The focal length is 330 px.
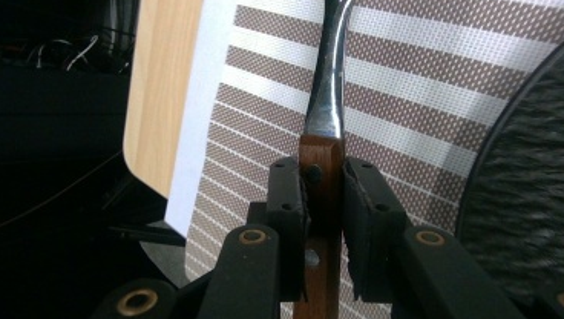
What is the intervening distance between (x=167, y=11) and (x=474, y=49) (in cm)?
21.5

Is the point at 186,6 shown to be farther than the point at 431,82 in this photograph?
Yes

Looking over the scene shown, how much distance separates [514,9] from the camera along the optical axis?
0.398 ft

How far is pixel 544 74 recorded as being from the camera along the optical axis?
0.328 ft

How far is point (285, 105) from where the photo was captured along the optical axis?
0.185 metres

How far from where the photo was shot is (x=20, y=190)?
0.913m

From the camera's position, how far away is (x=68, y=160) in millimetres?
988

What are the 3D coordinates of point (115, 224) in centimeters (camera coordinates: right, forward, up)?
(-49.5, 99.4, -19.5)

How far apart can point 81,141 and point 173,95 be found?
2.971 feet

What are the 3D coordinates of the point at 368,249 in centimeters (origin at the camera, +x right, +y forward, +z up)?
(2.0, 7.6, -2.1)

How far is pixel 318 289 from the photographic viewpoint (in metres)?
0.098

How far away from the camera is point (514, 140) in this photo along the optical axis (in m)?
0.107

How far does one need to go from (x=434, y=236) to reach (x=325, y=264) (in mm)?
36

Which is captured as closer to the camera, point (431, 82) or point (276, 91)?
point (431, 82)

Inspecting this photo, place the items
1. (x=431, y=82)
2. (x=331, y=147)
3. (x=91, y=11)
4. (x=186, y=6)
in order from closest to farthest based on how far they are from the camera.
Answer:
1. (x=331, y=147)
2. (x=431, y=82)
3. (x=186, y=6)
4. (x=91, y=11)

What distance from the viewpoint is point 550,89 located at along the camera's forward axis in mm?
101

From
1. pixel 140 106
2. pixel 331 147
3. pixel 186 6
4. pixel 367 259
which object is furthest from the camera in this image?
pixel 140 106

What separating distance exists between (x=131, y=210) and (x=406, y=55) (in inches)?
42.42

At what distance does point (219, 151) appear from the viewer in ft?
0.720

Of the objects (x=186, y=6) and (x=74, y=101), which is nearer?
(x=186, y=6)

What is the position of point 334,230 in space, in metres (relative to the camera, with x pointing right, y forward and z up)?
(0.016, 0.101, -0.022)

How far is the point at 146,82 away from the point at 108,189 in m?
0.930

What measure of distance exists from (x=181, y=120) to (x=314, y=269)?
19.7cm
